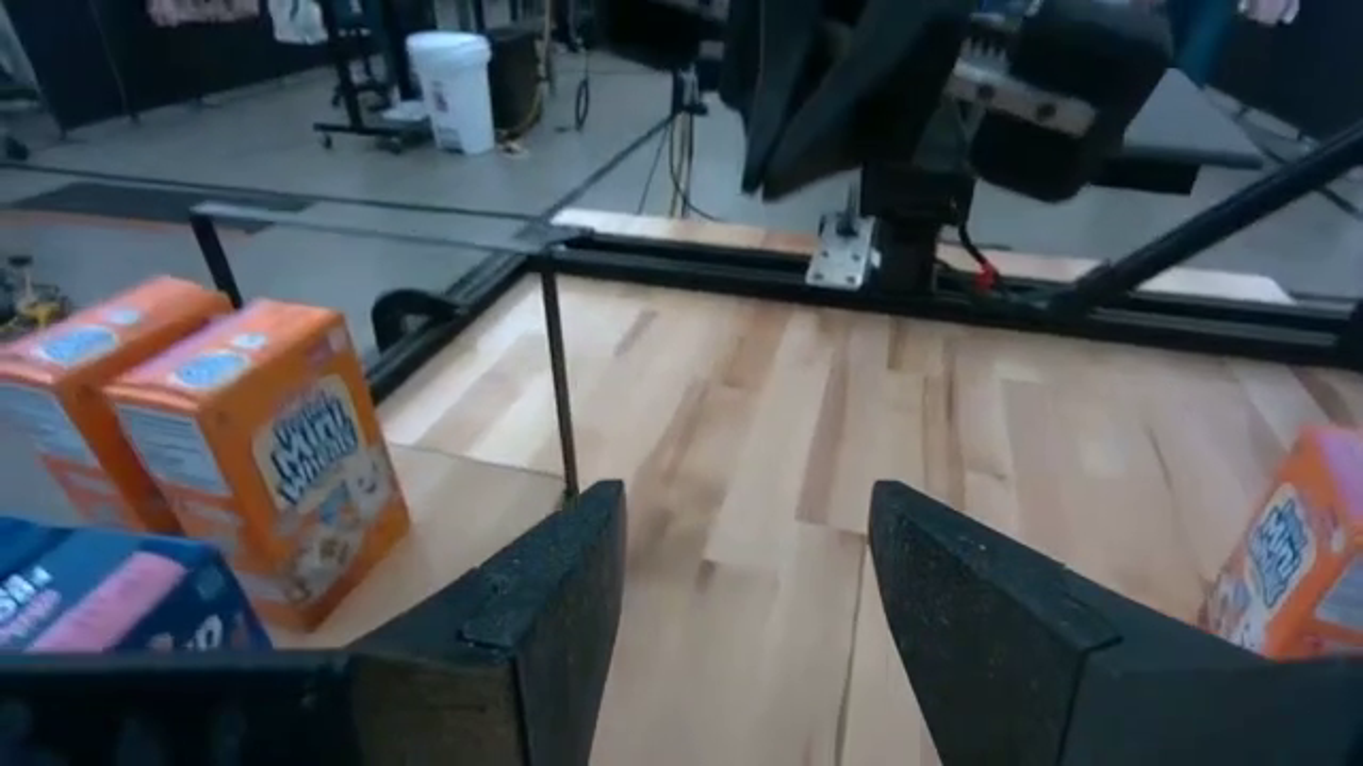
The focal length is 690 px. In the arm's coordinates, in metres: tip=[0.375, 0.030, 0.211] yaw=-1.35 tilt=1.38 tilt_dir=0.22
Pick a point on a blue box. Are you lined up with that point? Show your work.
Blue box: pixel (107, 588)
Where the gripper would land if lowered vertically: below the image
Offset right in the image: about -0.145 m
Offset up in the image: about 0.027 m
Image right, in the arm's axes = (cos(yaw), sin(yaw)) = (cos(-1.35), sin(-1.35)) = (0.219, -0.976)
Image up, in the arm's axes = (-sin(yaw), cos(yaw)) = (0.976, 0.219)
Move = offset right * image right + offset up * image up = -0.145 * (0.219, -0.976) + 0.027 * (0.976, 0.219) = (-0.005, 0.147) m
Target = tip + move = (0.375, 0.030) + (-0.005, 0.147) = (0.370, 0.177) m
Distance to move = sqrt((-0.005)^2 + 0.147^2) = 0.147 m
Lined up (within 0.02 m)? 0.147 >= 0.02, so no
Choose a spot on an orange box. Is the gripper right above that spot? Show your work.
Orange box: pixel (58, 362)
Where the gripper would land if lowered vertically: below the image
Offset right in the image: about -0.237 m
Offset up in the image: about 0.130 m
Image right, in the arm's axes = (cos(yaw), sin(yaw)) = (cos(-1.35), sin(-1.35)) = (0.219, -0.976)
Image up, in the arm's axes = (-sin(yaw), cos(yaw)) = (0.976, 0.219)
Move = offset right * image right + offset up * image up = -0.237 * (0.219, -0.976) + 0.130 * (0.976, 0.219) = (0.075, 0.260) m
Target = tip + move = (0.375, 0.030) + (0.075, 0.260) = (0.450, 0.290) m
Distance to move = sqrt(0.075^2 + 0.260^2) = 0.271 m
Lined up (within 0.02 m)? 0.271 >= 0.02, so no
